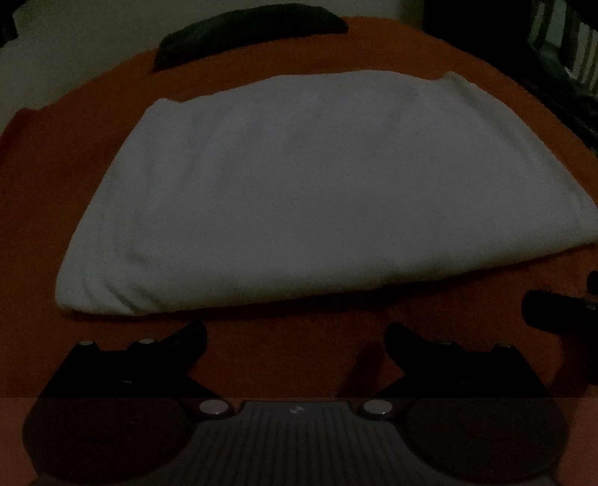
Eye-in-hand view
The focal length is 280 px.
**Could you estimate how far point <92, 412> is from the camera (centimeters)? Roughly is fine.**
~5 centimeters

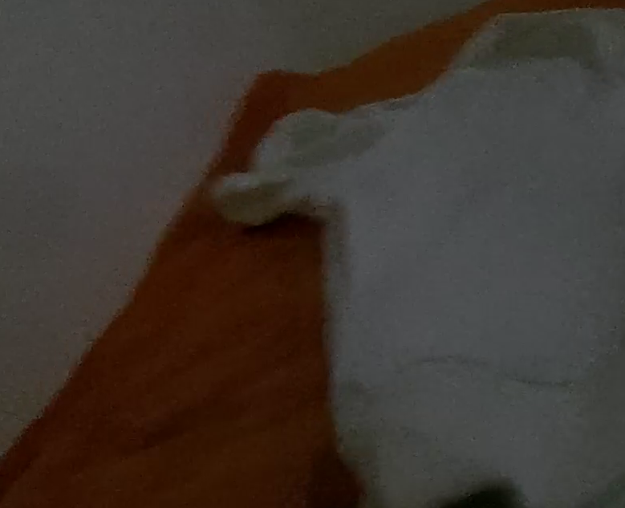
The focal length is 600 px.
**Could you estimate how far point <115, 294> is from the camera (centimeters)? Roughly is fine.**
~67 centimeters

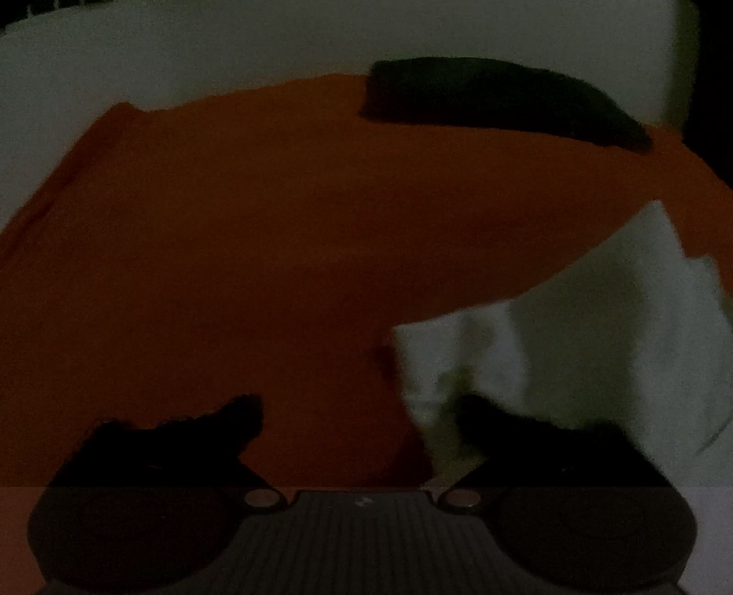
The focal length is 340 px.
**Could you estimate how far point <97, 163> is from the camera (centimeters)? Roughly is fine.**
~36 centimeters

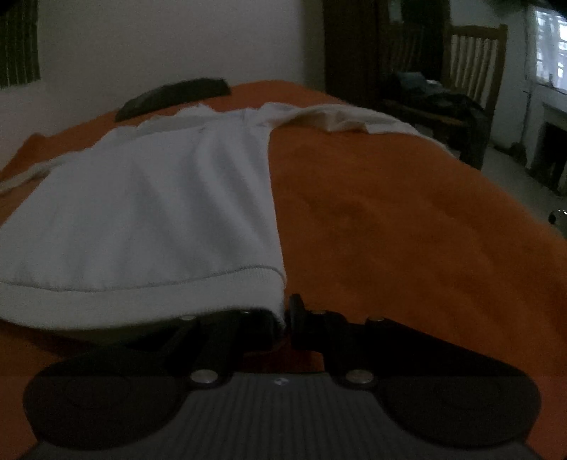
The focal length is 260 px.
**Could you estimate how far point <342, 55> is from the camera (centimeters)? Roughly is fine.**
~124 centimeters

